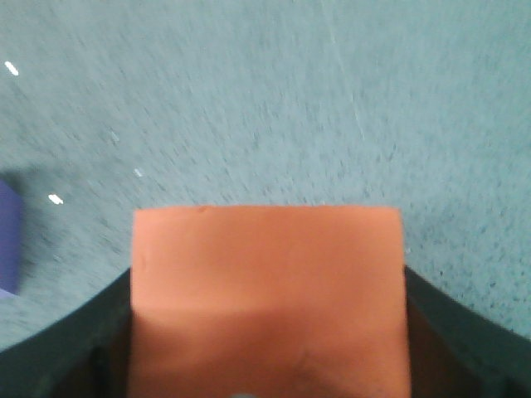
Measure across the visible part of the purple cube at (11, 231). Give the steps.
True size ≈ 6.0 cm
Edge pixels: (11, 189), (11, 295)
Size in pixels = 295 − 189 = 106 px
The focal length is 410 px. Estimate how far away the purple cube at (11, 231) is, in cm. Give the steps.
Distance from the camera = focal length × true size ÷ size in pixels = 410 × 6.0 ÷ 106 = 23.2 cm
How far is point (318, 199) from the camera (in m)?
0.263
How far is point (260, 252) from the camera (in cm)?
8.4
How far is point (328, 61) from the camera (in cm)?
31.7
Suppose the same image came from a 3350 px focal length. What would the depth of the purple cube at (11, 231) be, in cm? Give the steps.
Distance from the camera = focal length × true size ÷ size in pixels = 3350 × 6.0 ÷ 106 = 189.6 cm
